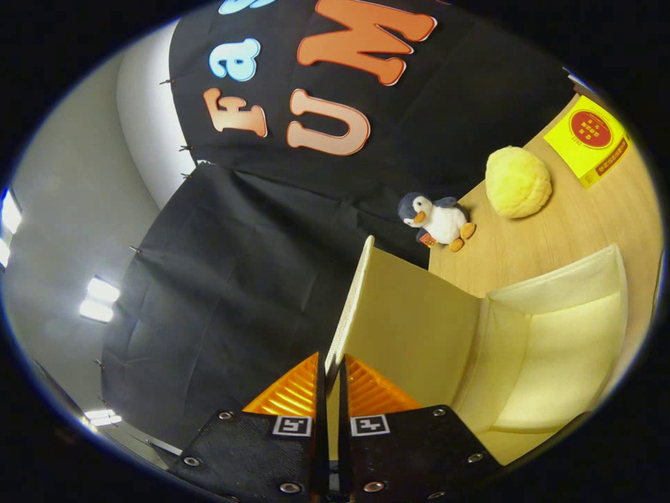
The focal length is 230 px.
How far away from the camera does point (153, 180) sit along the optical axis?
5.715ft

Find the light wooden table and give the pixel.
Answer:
[581,230]

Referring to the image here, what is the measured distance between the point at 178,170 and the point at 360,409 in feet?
6.96

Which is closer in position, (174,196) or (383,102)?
(383,102)

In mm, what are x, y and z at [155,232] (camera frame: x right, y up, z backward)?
(-913, 125, -909)

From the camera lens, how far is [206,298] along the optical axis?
2.742 feet

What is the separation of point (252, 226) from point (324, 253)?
37.4 cm

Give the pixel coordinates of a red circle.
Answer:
(588, 140)

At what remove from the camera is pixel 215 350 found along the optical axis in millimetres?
743

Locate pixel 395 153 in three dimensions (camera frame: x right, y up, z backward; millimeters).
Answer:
(219, 408, -741)

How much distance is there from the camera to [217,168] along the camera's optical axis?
44.77 inches

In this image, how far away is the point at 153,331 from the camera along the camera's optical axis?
702mm

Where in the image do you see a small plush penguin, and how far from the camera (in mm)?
(437, 220), 580 mm

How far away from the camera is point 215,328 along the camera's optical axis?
0.79 metres

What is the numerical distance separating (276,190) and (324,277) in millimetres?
563

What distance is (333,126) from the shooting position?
27.92 inches

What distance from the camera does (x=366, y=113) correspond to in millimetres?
615

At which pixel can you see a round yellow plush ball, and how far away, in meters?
(517, 181), 0.307 meters

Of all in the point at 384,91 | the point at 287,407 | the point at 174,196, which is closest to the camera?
the point at 287,407

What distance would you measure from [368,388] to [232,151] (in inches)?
48.39

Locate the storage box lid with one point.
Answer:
[407, 321]

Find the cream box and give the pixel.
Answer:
(564, 348)

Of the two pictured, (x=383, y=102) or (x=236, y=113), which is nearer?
(x=383, y=102)
